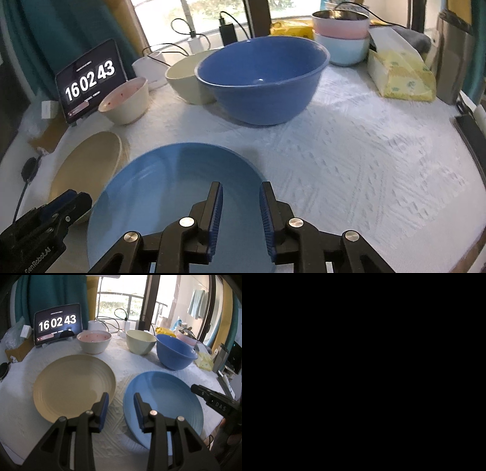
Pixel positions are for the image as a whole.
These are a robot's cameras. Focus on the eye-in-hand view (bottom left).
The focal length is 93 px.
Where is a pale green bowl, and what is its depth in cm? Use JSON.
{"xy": [140, 341], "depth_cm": 27.4}
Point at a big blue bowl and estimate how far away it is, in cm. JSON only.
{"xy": [174, 351], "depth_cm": 21.1}
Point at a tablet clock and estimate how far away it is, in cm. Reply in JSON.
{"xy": [57, 323], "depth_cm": 30.4}
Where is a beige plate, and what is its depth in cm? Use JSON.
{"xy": [72, 386], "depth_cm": 18.9}
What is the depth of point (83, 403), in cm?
16.5
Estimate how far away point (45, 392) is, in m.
0.157
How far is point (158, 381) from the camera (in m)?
0.220
